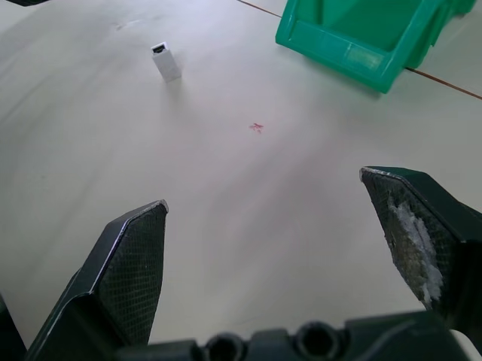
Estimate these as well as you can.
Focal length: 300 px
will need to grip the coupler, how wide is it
2.0 cm.
